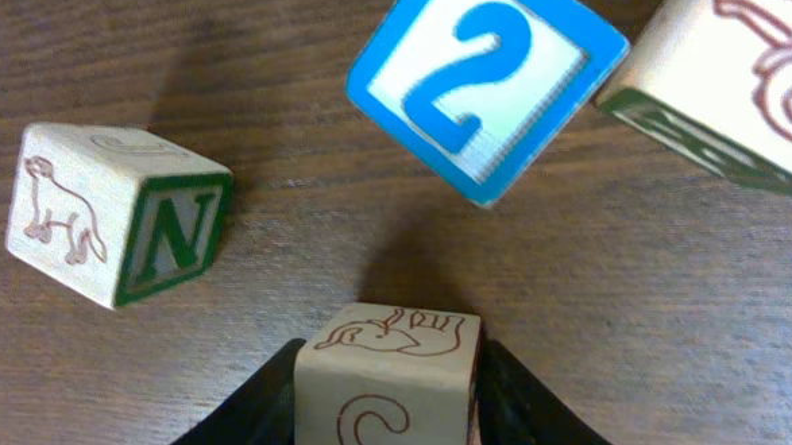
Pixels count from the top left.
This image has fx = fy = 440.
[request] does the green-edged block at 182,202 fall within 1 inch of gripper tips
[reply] No
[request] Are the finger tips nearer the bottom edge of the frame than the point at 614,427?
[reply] No
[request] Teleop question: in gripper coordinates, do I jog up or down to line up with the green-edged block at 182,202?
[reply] Up
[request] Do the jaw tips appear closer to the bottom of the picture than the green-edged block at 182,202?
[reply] Yes
